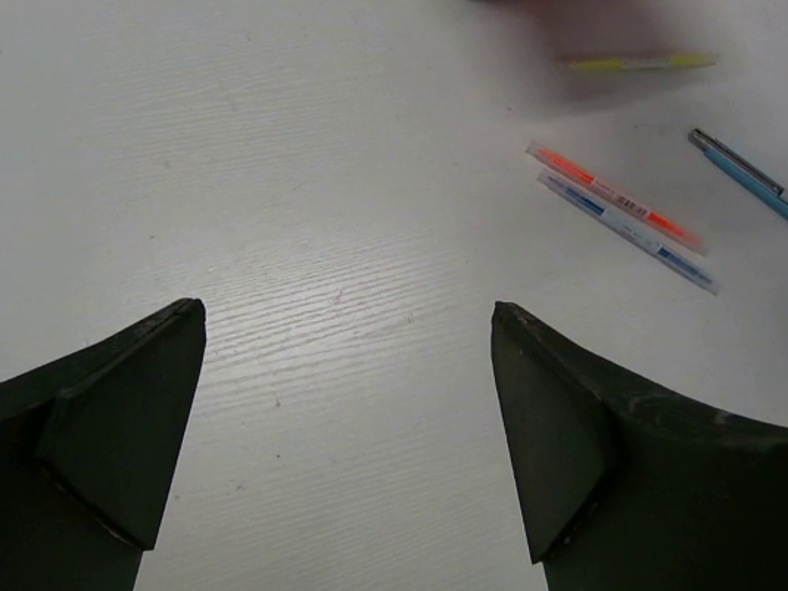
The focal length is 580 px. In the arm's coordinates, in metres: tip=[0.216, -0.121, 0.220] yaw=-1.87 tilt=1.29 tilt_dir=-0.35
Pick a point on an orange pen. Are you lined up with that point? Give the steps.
Orange pen: at (556, 161)
Where the gripper would land if lowered straight down: (292, 415)
Offset right in the picture ≈ 0.185 m
Offset up in the picture ≈ 0.188 m
Picture right, in the arm's axes = (cos(yaw), sin(yaw)) = (cos(-1.87), sin(-1.87)) = (-0.295, -0.956)
Picture up, in the arm's axes = (-sin(yaw), cos(yaw)) = (0.956, -0.295)
Move = offset right × picture right + offset up × picture up = 0.185 × (-0.295, -0.956) + 0.188 × (0.956, -0.295) = (0.125, -0.232) m
Target = tip + move = (0.216, -0.121) + (0.125, -0.232) = (0.341, -0.353) m
Distance to move = √(0.125² + (-0.232)²) = 0.264 m
Lined up (within 0.02 m)? 0.264 ≥ 0.02, so no
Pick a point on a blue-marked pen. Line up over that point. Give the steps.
Blue-marked pen: at (569, 190)
Where the gripper would land if lowered straight down: (292, 415)
Offset right in the picture ≈ 0.194 m
Offset up in the picture ≈ 0.165 m
Picture right, in the arm's axes = (cos(yaw), sin(yaw)) = (cos(-1.87), sin(-1.87)) = (-0.295, -0.956)
Picture up, in the arm's axes = (-sin(yaw), cos(yaw)) = (0.956, -0.295)
Move = offset right × picture right + offset up × picture up = 0.194 × (-0.295, -0.956) + 0.165 × (0.956, -0.295) = (0.101, -0.234) m
Target = tip + move = (0.216, -0.121) + (0.101, -0.234) = (0.317, -0.355) m
Distance to move = √(0.101² + (-0.234)²) = 0.255 m
Lined up before moving (within 0.02 m)? 0.255 ≥ 0.02, so no
